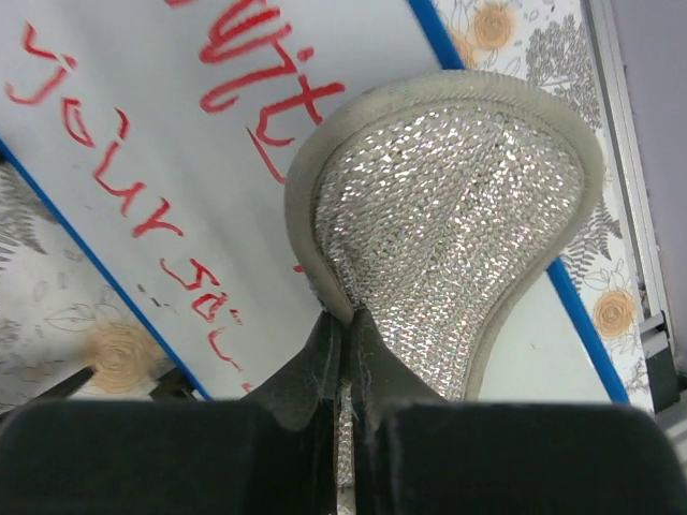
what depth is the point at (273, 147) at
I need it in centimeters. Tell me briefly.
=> About 17.1 cm.
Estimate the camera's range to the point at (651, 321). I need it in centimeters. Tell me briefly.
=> Around 40.5 cm.
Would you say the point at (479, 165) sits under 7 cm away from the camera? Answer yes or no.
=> No.
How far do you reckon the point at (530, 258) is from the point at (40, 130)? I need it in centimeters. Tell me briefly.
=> roughly 21.7 cm
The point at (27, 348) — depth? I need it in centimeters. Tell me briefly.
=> Depth: 26.4 cm.
